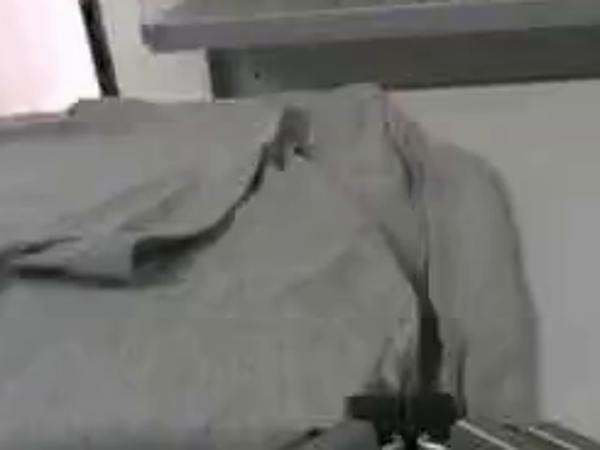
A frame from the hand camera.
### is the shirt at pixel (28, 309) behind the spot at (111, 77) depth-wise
no

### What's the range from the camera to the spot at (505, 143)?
approximately 40.6 centimetres

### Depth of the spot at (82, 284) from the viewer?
approximately 32.9 centimetres

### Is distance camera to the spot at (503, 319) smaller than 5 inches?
no

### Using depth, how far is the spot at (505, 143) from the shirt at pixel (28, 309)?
approximately 23.7 centimetres

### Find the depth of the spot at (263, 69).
approximately 139.9 centimetres

